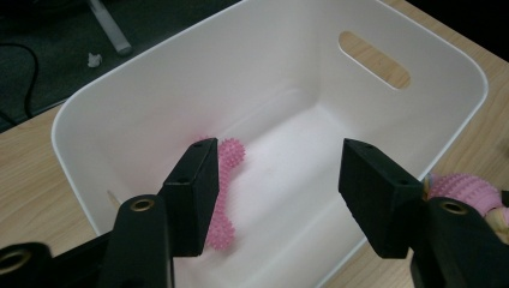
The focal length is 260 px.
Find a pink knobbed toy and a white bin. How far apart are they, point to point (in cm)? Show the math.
Pink knobbed toy: at (231, 149), depth ≈ 27.7 cm
White bin: at (253, 79), depth ≈ 29.9 cm
Difference in the image plane ≈ 8.3 cm
Depth difference = 29.9 - 27.7 = 2.2 cm
Straight-line distance = sqrt(difference in the image plane^2 + depth difference^2) = sqrt(8.3^2 + 2.2^2) = 8.6 cm
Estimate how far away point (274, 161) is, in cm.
30.4
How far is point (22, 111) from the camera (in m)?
1.06
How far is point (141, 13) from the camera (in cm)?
137.5
